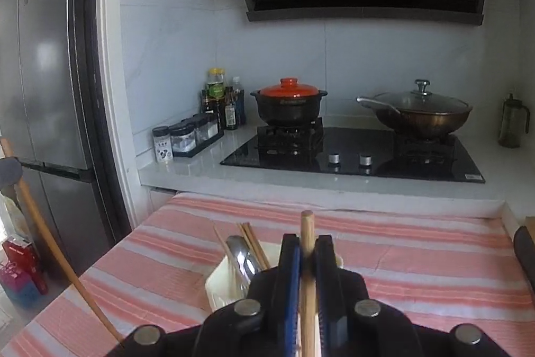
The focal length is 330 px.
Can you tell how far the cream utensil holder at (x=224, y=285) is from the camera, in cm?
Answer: The depth is 41.3 cm.
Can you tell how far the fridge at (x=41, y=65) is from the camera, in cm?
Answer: The depth is 84.7 cm.
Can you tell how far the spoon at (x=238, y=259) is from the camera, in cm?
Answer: The depth is 44.8 cm.
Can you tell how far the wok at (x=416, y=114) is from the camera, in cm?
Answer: The depth is 84.6 cm.
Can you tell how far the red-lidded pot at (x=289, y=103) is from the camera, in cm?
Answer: The depth is 99.6 cm.
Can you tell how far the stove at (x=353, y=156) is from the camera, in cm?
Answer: The depth is 98.2 cm.
